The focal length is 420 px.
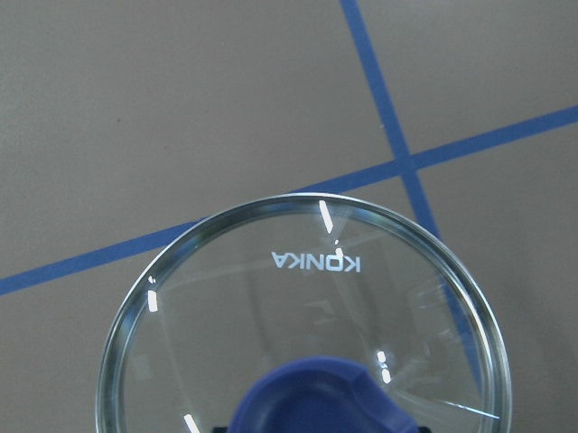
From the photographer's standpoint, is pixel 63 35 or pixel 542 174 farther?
pixel 63 35

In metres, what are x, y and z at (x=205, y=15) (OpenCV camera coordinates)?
(-0.055, -0.133, 0.275)

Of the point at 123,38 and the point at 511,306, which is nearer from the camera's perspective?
the point at 511,306

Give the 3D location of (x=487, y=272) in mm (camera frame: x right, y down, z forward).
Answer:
(116, 32, 246)

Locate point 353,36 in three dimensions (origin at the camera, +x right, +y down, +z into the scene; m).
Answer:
(0.041, -0.116, 0.267)

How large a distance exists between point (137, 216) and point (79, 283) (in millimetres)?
55

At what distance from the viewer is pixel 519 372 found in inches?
9.41

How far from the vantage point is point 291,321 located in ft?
0.76

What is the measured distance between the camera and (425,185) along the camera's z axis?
253 millimetres

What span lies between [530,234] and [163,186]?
224 mm

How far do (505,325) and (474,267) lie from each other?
0.04 metres

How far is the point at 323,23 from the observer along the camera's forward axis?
269 mm

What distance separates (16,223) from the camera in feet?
0.88

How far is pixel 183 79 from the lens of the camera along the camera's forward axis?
0.889ft

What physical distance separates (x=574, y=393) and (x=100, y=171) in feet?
1.02

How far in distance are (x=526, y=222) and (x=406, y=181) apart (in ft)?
0.24

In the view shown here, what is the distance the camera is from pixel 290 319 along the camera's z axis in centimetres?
23.0

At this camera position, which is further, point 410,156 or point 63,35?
point 63,35

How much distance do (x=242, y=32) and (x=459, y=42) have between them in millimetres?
137

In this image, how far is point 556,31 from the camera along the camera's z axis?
0.26m

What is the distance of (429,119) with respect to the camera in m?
0.26
